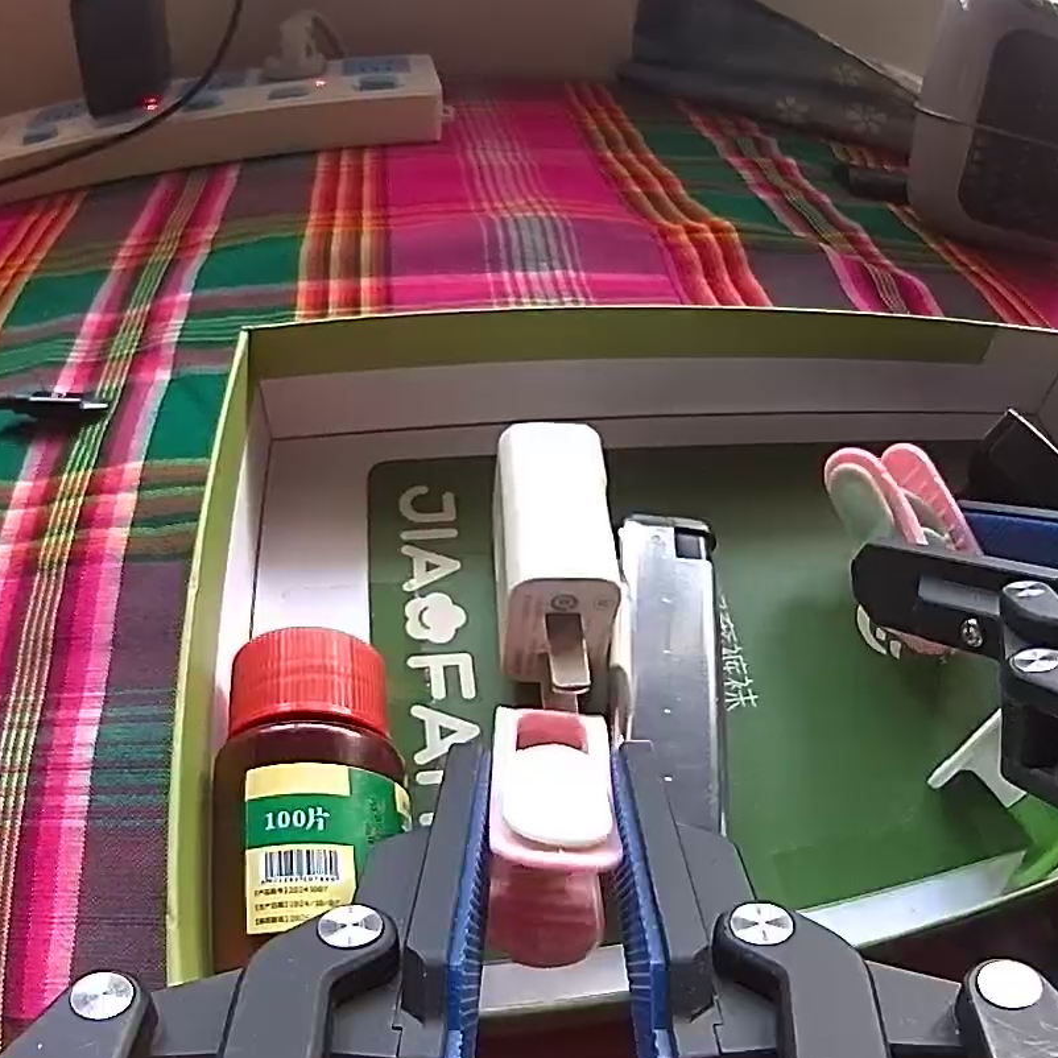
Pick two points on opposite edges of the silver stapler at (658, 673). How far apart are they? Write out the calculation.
Actual size ≈ 2.2 cm
Endpoints: (612, 674), (723, 673)
Size in pixels = sqrt((723 - 612)^2 + (674 - 673)^2) = 111 px
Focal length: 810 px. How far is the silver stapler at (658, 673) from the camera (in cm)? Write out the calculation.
Depth = focal length * actual size / size in pixels = 810 * 2.2 / 111 = 16.1 cm
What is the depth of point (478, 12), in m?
0.382
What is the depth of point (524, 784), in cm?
10.4
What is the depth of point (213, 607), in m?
0.133
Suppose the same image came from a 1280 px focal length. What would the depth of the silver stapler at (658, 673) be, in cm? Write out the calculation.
Depth = focal length * actual size / size in pixels = 1280 * 2.2 / 111 = 25.4 cm
